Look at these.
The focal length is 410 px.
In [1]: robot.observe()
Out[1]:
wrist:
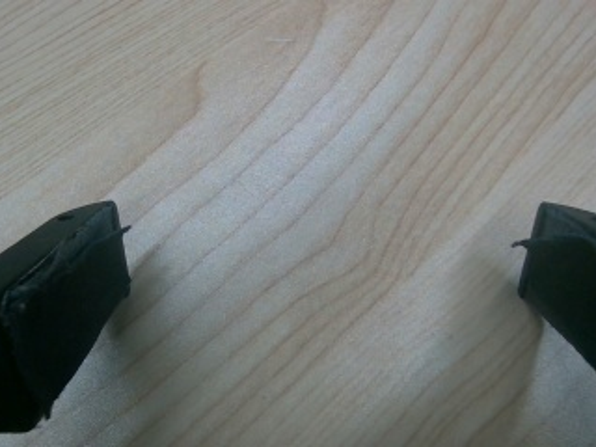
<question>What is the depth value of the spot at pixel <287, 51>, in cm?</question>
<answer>12.3 cm</answer>
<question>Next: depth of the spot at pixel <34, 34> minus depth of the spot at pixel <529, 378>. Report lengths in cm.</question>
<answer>3.5 cm</answer>
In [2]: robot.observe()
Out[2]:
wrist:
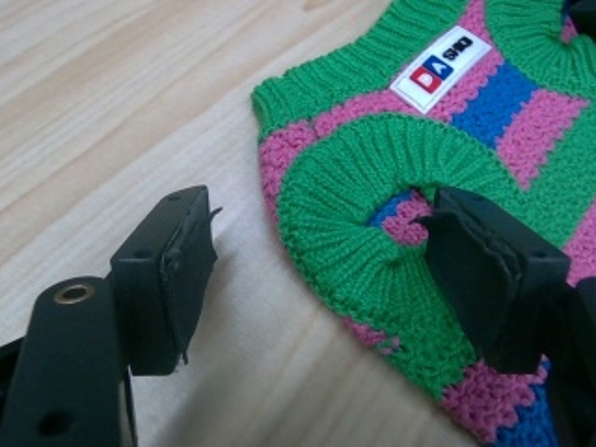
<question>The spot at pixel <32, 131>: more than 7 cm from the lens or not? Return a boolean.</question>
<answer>true</answer>
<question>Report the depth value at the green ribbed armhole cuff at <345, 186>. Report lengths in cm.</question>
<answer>9.9 cm</answer>
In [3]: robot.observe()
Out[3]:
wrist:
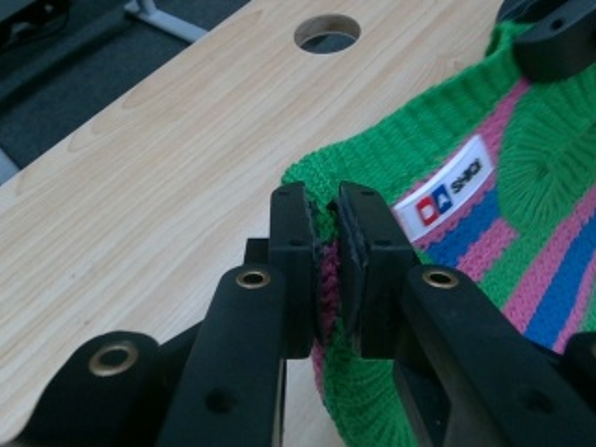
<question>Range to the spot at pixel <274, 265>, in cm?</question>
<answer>8.1 cm</answer>
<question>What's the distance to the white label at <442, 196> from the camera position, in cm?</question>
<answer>12.4 cm</answer>
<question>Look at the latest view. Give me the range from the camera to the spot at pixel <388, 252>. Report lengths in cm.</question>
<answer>7.7 cm</answer>
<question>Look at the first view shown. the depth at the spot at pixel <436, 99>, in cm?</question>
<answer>11.7 cm</answer>
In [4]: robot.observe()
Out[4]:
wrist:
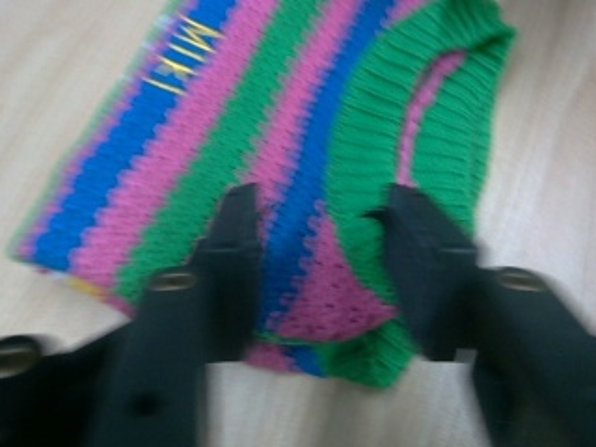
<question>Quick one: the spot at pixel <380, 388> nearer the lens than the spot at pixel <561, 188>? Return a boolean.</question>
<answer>true</answer>
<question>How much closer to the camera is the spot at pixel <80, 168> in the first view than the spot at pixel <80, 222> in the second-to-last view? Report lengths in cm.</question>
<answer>12.8 cm</answer>
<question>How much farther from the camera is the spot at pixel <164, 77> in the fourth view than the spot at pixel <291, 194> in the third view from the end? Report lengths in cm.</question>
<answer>3.7 cm</answer>
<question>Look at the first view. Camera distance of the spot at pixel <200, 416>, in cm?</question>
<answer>8.4 cm</answer>
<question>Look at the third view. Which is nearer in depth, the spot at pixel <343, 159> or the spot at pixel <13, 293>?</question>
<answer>the spot at pixel <343, 159></answer>
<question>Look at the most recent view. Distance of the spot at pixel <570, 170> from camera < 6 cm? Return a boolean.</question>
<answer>false</answer>
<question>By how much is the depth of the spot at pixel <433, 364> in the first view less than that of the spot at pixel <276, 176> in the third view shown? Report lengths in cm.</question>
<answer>14.8 cm</answer>
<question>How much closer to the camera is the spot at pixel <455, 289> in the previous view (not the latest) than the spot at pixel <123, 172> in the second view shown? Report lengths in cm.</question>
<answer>4.8 cm</answer>
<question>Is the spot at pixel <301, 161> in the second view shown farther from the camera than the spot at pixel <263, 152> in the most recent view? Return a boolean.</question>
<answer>false</answer>
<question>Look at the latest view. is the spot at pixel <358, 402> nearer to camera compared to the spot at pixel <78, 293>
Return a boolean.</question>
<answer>true</answer>
